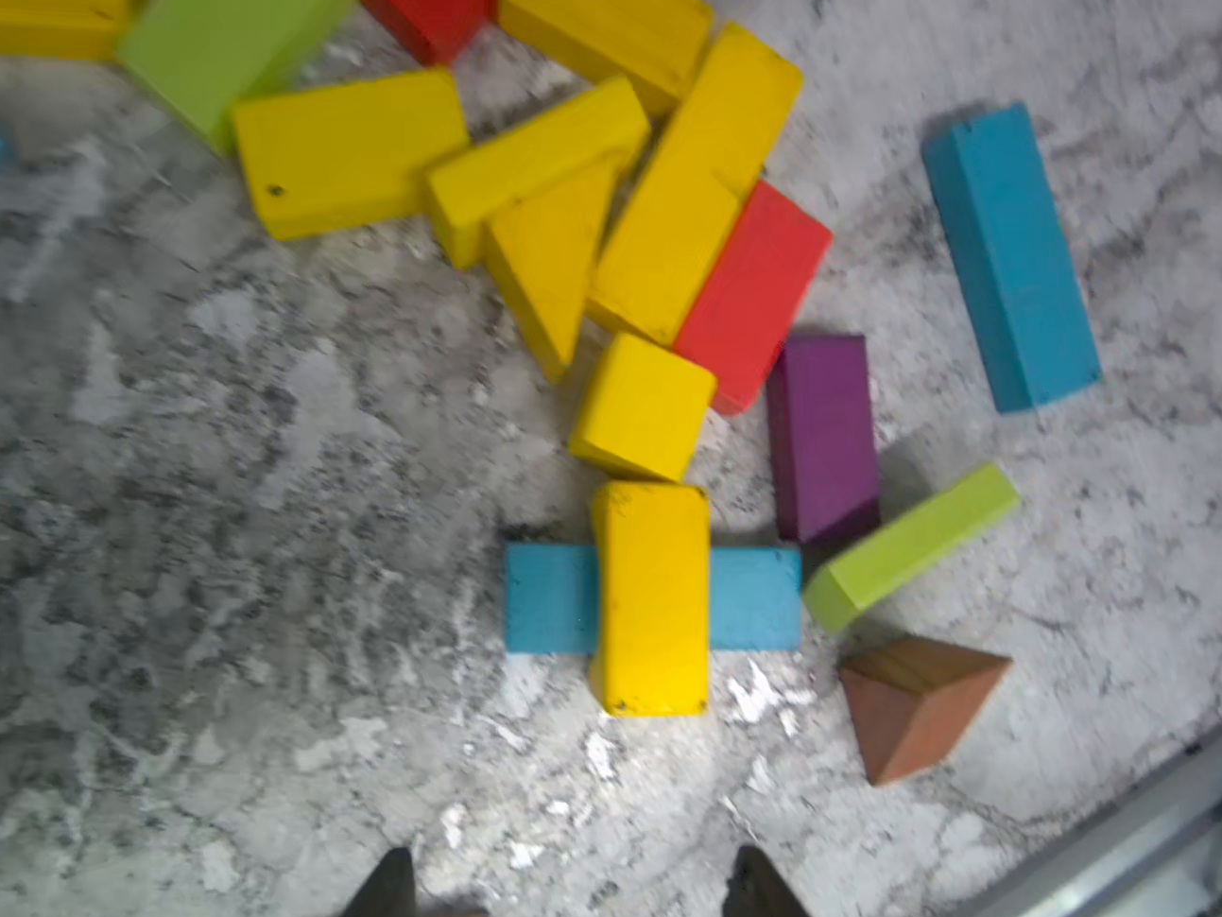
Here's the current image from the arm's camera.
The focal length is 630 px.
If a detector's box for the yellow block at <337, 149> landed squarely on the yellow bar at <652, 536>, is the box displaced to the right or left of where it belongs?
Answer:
Right.
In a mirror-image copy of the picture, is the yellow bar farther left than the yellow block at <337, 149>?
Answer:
Yes.
